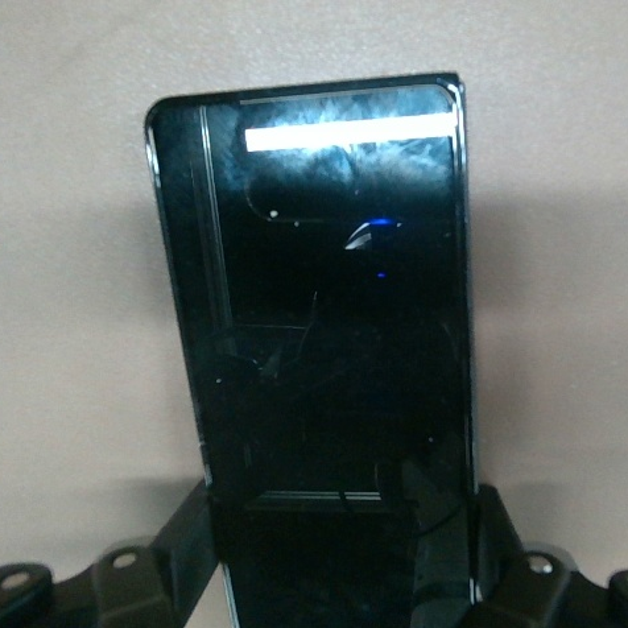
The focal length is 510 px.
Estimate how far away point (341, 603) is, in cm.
14.0
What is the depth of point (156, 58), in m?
0.116
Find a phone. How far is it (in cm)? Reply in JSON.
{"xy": [313, 201], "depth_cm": 11.3}
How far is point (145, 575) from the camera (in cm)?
10.6
